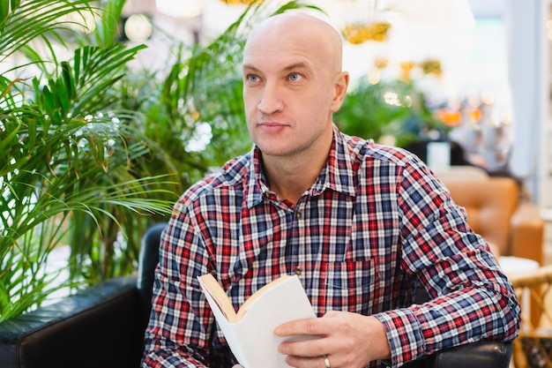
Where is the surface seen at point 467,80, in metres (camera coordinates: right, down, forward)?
(4.16, -2.24, 14.63)

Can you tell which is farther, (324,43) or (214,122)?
(214,122)

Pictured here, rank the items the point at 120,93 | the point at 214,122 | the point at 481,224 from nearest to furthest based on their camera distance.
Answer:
1. the point at 120,93
2. the point at 214,122
3. the point at 481,224

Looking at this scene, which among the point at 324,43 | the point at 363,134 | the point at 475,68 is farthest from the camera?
the point at 475,68

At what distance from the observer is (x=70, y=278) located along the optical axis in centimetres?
196

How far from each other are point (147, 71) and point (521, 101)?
496 cm

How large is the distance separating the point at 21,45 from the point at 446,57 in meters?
14.2

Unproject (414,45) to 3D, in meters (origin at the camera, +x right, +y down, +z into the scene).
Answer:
(2.52, -2.51, 12.23)

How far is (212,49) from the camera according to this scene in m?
2.10

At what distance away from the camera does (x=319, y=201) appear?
4.98 ft

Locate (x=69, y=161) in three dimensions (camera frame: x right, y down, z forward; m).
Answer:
(-0.38, -0.04, 1.24)

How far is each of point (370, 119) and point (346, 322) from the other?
3524 millimetres

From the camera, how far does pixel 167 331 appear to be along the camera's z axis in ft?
4.79

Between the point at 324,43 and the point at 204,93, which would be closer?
the point at 324,43

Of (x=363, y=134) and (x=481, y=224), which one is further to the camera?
(x=363, y=134)

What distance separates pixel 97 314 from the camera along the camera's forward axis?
154 centimetres

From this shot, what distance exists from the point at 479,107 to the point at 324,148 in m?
7.32

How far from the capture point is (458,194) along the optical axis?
4.11 meters

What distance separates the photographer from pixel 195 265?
1500 millimetres

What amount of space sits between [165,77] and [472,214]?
2.50m

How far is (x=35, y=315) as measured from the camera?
1436 millimetres

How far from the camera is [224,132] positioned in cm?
237

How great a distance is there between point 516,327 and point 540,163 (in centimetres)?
539
